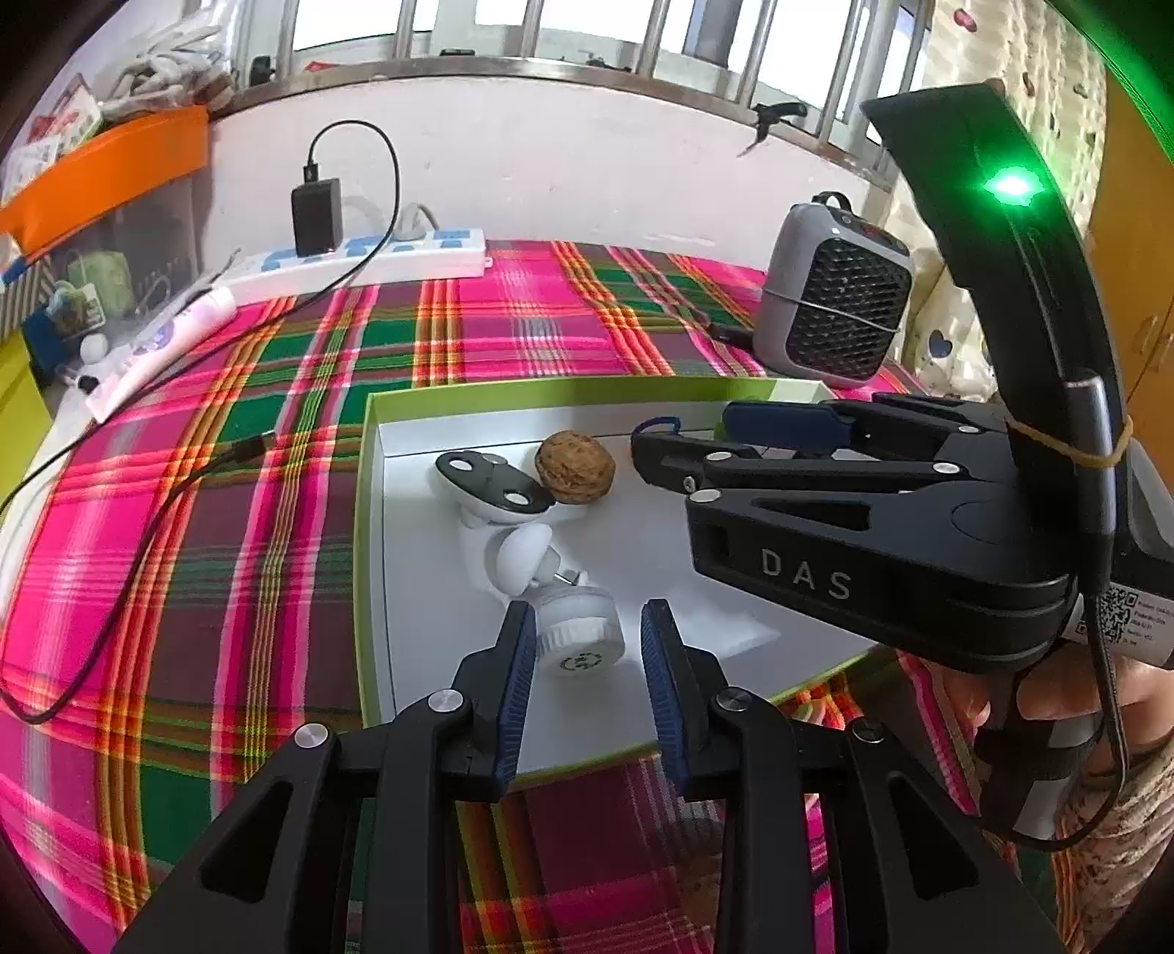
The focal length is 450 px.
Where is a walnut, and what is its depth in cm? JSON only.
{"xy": [577, 468], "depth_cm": 17.1}
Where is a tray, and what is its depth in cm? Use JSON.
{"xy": [430, 604], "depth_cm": 14.6}
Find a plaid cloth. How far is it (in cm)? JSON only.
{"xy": [230, 647], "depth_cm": 11.8}
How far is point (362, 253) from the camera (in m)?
0.302
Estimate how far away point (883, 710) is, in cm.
14.0
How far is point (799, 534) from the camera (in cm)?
7.5
